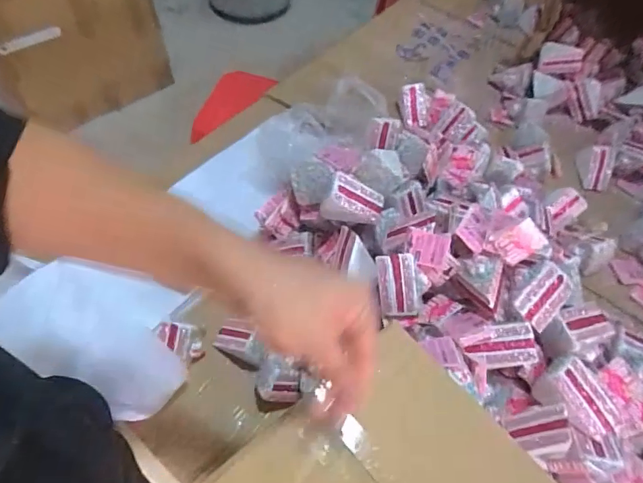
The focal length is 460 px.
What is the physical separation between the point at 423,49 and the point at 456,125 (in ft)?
1.05

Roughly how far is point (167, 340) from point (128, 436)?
0.457 ft

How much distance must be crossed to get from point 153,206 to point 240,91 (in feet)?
3.75

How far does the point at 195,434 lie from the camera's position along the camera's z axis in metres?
0.67

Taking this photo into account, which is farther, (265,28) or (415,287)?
(265,28)

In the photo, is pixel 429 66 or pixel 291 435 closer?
pixel 291 435

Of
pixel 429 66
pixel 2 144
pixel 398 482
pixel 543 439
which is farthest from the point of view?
pixel 429 66

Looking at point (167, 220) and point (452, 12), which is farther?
point (452, 12)

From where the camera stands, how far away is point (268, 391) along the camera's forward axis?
634mm

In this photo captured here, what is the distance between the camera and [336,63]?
1.27m

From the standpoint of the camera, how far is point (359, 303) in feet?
1.05

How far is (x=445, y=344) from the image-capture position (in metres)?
0.56

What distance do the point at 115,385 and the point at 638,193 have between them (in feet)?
3.34

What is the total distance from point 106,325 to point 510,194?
67.2 centimetres

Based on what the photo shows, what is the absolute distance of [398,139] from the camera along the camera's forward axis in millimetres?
844

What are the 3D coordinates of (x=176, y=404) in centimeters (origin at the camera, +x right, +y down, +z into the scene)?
(-21.5, 24.2, 68.0)

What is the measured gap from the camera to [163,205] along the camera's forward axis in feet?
1.11

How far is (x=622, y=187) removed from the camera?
3.036ft

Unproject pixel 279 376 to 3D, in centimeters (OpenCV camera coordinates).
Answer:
(-5.9, 18.7, 63.4)

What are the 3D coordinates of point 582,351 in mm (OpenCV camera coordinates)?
(319, 134, 560)

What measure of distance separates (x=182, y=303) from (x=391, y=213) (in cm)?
35.5

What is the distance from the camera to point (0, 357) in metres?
0.37

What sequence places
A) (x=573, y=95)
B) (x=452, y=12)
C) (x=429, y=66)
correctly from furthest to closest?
(x=452, y=12)
(x=429, y=66)
(x=573, y=95)
